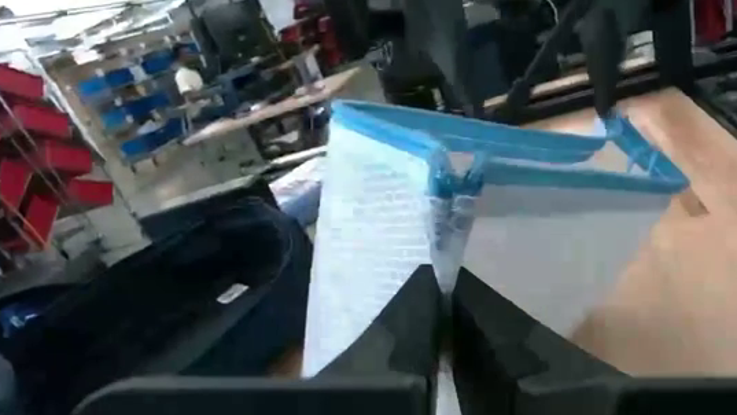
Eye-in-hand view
i need the depth for the spot at pixel (x=231, y=186)
A rough figure will do. Tell me briefly. Estimated at 547 mm.
i need the depth for the spot at pixel (x=715, y=333)
A rough figure will do. Tell me briefly. Estimated at 254 mm.
i need the depth for the spot at pixel (x=717, y=219)
A rough figure will do. Tell me briefly. Estimated at 339 mm.
i need the depth for the spot at pixel (x=40, y=193)
A rough figure will do. Tell me briefly. Estimated at 3255 mm.
i need the depth for the spot at pixel (x=714, y=66)
A rough figure will do. Tell me briefly. Estimated at 557 mm.
i need the depth for the spot at pixel (x=184, y=265)
A rough figure will do. Tell me briefly. Estimated at 508 mm.
